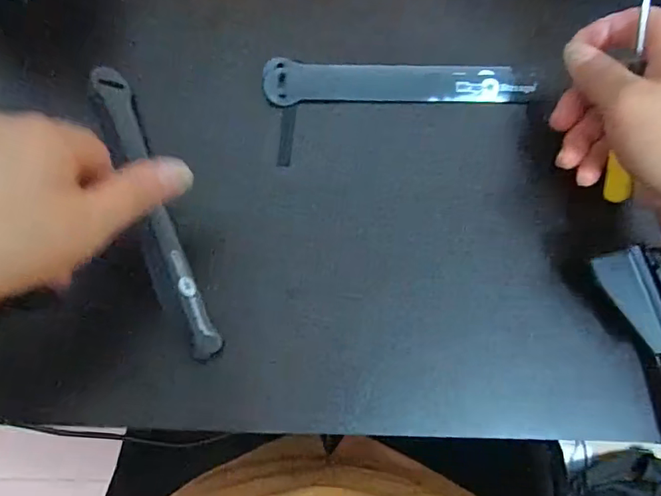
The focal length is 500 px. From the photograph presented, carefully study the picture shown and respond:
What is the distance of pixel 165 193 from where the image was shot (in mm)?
266

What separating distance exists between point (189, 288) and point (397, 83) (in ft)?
0.675

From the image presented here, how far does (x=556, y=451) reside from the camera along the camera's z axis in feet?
1.618

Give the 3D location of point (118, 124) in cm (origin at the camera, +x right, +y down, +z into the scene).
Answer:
(-13.7, -8.0, 32.4)

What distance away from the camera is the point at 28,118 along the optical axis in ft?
0.746

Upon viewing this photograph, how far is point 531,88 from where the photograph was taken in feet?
1.163

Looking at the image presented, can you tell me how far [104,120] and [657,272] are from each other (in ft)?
1.139

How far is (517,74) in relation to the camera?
360mm

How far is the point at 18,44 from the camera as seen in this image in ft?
1.369

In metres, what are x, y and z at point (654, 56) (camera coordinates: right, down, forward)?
(0.180, -0.106, 0.278)

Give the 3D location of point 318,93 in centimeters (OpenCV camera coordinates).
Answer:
(-0.9, -11.1, 35.9)

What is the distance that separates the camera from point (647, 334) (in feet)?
0.968

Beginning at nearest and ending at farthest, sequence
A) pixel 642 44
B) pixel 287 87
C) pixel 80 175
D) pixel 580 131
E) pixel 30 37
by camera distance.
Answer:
pixel 80 175 → pixel 642 44 → pixel 580 131 → pixel 287 87 → pixel 30 37

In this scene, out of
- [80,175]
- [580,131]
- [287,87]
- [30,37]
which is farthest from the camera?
[30,37]

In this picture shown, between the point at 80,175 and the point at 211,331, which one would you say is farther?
the point at 211,331

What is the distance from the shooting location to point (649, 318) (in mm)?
292

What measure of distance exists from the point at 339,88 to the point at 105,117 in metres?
0.160

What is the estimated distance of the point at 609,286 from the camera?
0.971 feet

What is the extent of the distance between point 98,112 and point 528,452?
453mm

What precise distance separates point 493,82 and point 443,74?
0.117ft

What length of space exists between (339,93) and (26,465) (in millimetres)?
819

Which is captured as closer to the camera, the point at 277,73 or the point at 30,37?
the point at 277,73

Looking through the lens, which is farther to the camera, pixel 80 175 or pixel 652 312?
pixel 652 312
